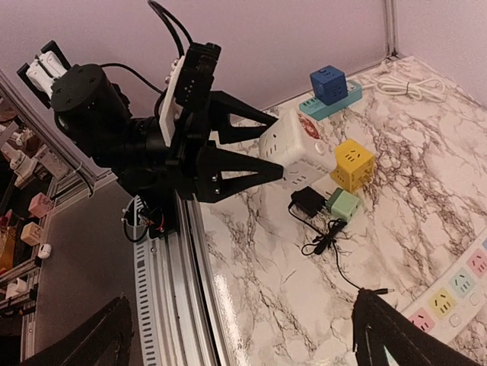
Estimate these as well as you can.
Which side of centre would the yellow cube near x=355, y=162 appear on in a copy of this photo wrongly mirrored left-to-right twice, left or right?
1. right 2. left
Answer: 1
If an object at the centre and the yellow cube near x=355, y=162 were listed from right to left, would the yellow cube near x=355, y=162 be listed after or before the centre object?
1. before 2. after
Answer: 1
